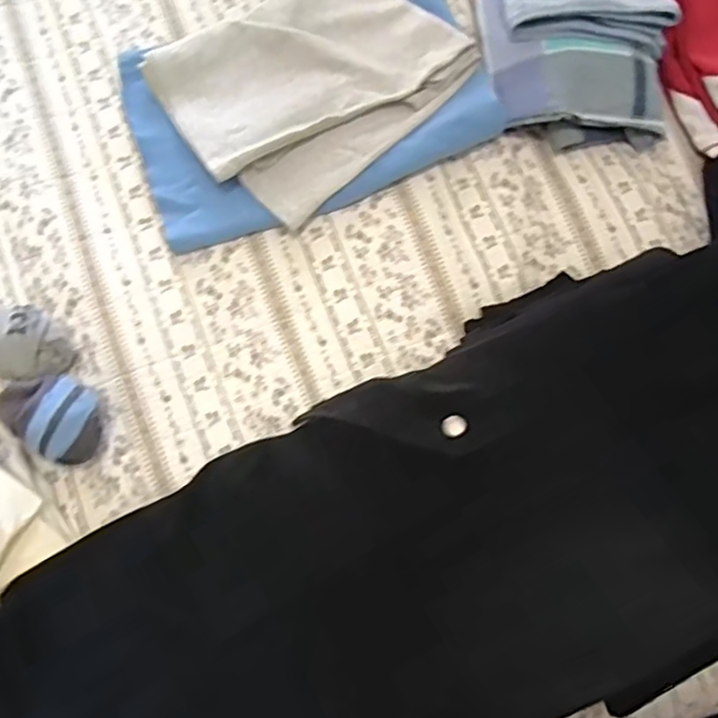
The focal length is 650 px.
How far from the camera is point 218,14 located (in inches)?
24.99

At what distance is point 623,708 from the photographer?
1.738 ft

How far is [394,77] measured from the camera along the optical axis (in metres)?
0.604

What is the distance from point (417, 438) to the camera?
20.60 inches

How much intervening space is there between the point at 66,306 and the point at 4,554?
0.709 feet

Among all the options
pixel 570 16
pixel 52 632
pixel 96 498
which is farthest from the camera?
pixel 570 16

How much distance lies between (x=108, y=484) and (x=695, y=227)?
604mm

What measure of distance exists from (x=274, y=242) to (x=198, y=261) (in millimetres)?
72

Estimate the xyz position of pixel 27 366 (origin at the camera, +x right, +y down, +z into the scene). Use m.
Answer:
(-0.273, 0.006, 0.520)

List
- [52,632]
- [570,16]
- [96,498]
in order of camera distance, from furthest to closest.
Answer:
1. [570,16]
2. [96,498]
3. [52,632]

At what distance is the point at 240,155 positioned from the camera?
22.38 inches

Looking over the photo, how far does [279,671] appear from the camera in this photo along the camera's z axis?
1.654ft

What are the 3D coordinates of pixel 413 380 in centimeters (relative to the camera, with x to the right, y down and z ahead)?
(4.4, 1.7, 53.2)

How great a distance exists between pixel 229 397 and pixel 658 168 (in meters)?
0.479

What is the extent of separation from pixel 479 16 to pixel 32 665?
0.688m

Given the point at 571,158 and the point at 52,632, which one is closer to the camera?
the point at 52,632

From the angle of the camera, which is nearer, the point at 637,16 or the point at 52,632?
the point at 52,632

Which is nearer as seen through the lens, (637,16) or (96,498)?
(96,498)

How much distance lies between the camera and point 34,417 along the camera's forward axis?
505mm

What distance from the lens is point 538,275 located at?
0.621 meters

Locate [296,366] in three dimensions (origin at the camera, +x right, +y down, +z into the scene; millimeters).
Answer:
(-57, 6, 576)

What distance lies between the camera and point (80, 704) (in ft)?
1.498

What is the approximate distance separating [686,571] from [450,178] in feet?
1.327
